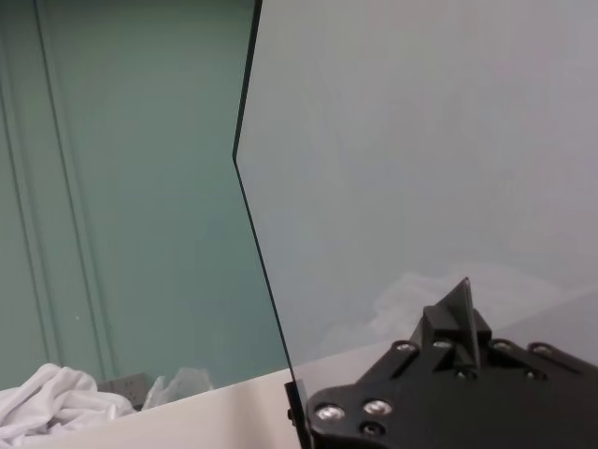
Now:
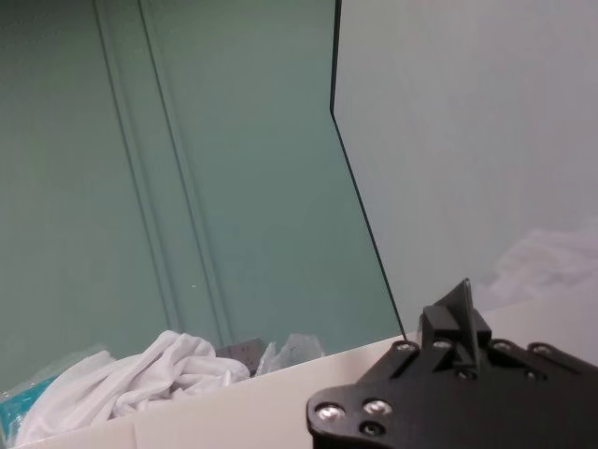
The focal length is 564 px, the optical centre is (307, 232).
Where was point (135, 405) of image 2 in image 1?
[10, 440]
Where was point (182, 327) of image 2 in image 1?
[62, 359]
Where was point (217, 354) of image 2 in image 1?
[99, 389]
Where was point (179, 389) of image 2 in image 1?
[58, 424]
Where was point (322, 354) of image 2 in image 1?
[210, 388]
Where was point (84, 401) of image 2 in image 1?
out of view
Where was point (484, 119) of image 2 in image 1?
[369, 190]
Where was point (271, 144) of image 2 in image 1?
[167, 178]
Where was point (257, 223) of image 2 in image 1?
[149, 255]
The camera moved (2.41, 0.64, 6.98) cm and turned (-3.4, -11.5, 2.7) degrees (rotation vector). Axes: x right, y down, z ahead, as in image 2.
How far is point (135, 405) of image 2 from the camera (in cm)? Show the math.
Same point in image 1: (10, 440)
Lens distortion: small
Without the rotation = (10, 440) rotated by (3.4, 11.5, -2.7) degrees = (155, 398)
Parallax in x = 155 - 135 = 20 px
Pixels from centre = 155 - 307 = -152 px
Depth = (focal length * move right - pixels from centre * move ahead) / parallax = (564 * 2.41 - (-152) * 6.98) / 20 = (1359.24 - (-1060.96)) / 20 = 2420.2 / 20 = 121.0 cm
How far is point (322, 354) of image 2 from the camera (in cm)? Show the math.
Same point in image 1: (210, 388)
Lens distortion: small
Without the rotation = (210, 388) rotated by (3.4, 11.5, -2.7) degrees = (331, 352)
Parallax in x = 331 - 322 = 9 px, too small to triangulate
Depth: about 109.3 cm
